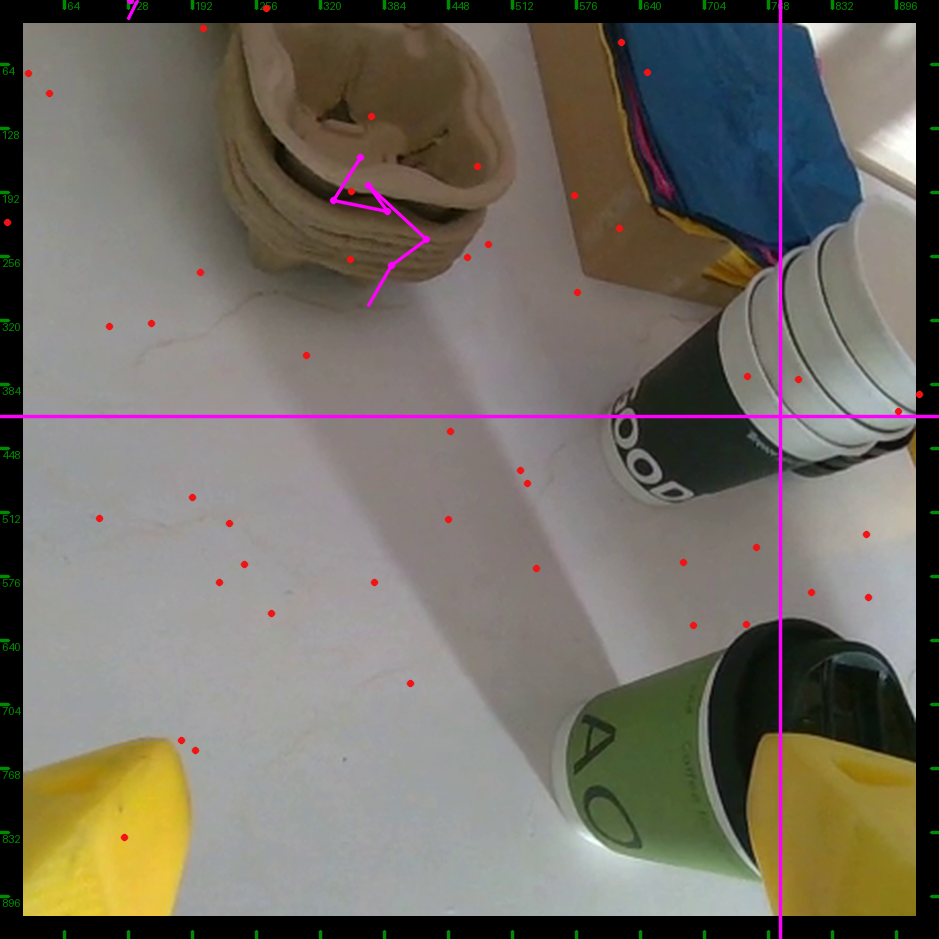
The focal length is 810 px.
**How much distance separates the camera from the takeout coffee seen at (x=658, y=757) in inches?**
11

